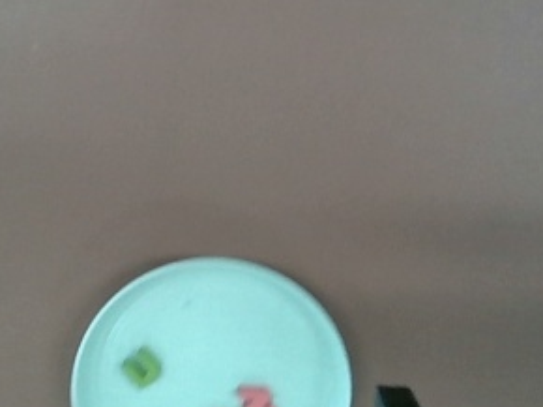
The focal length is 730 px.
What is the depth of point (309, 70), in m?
0.51
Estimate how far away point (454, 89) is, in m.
0.51
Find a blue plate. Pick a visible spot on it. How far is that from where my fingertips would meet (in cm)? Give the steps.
Where the fingertips would meet: pixel (166, 402), depth ≈ 16.4 cm
Blue plate: pixel (206, 327), depth ≈ 52.5 cm
Ahead = object depth - fingertip depth = 52.5 - 16.4 = 36.1 cm
Right of the fingertips ≈ 0.5 cm
Down from the fingertips ≈ 7.7 cm
Distance = sqrt(ahead^2 + right^2 + down^2) = sqrt(36.1^2 + 0.5^2 + 7.7^2) = 36.9 cm
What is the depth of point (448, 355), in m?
0.53
